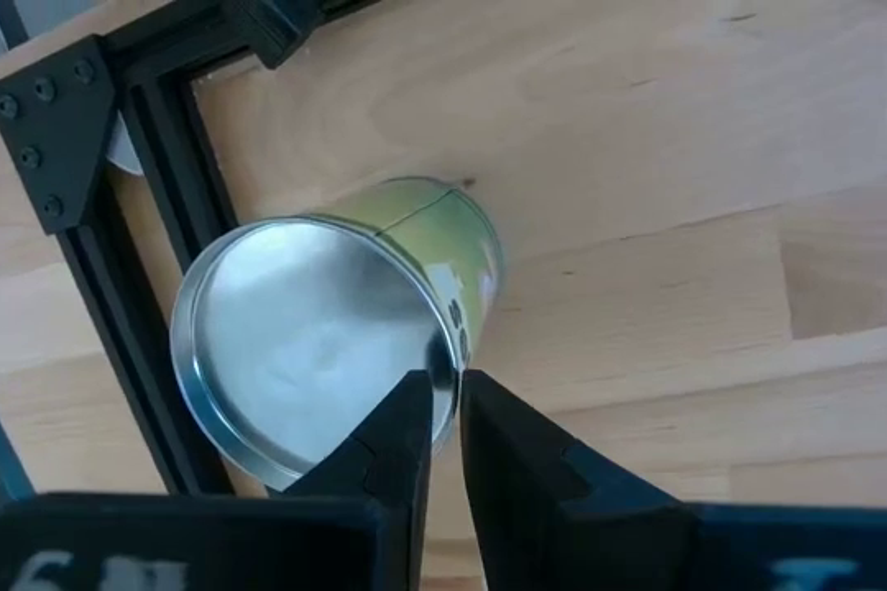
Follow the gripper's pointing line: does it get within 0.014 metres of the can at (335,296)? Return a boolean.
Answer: False
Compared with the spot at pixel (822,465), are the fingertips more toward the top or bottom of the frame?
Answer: Top.
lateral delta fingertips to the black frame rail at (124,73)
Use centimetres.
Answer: Left: 10.9 centimetres.
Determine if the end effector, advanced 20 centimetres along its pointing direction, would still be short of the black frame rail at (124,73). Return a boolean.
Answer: False
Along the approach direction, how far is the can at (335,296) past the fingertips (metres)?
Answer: About 0.017 metres.
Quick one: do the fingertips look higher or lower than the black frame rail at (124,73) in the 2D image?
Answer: Lower.
